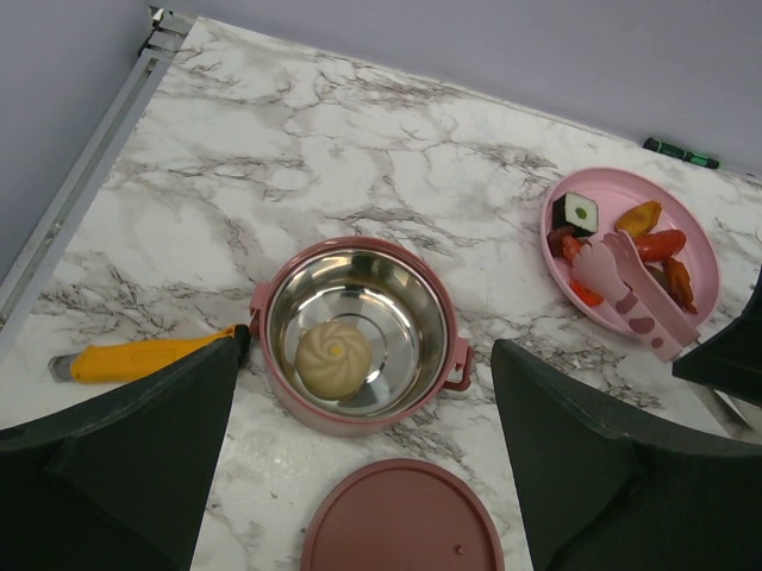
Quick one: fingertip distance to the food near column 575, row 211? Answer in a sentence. Distance from the claw tips to the food near column 575, row 211 is estimated at 392 mm.
